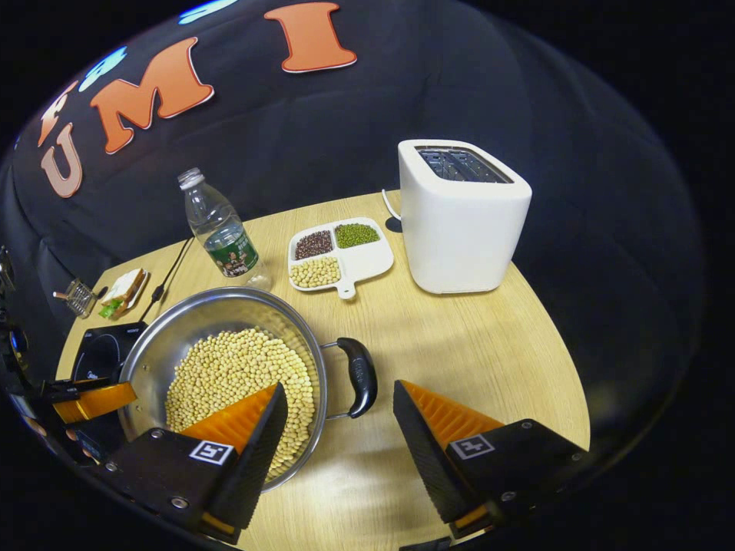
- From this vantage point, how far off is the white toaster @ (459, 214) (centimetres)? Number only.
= 22.3
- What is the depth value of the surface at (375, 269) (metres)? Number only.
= 0.344
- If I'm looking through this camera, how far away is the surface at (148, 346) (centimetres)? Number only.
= 21.1
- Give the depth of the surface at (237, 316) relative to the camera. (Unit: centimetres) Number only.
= 26.5
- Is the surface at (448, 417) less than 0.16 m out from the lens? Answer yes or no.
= yes
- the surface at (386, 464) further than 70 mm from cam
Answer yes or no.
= yes
